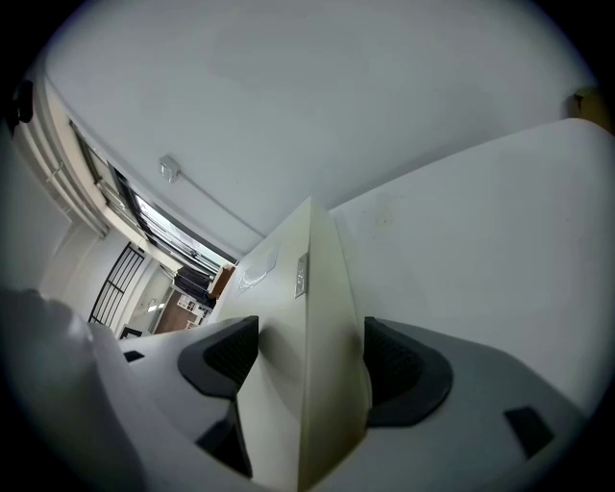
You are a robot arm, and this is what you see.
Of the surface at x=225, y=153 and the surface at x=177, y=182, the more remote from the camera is the surface at x=177, y=182.
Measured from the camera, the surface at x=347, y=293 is 11 cm away.
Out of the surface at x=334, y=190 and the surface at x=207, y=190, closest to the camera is the surface at x=334, y=190.
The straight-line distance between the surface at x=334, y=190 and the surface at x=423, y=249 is 29 cm.
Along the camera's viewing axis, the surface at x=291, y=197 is 41 cm out.
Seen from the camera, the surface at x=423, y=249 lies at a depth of 10 cm.
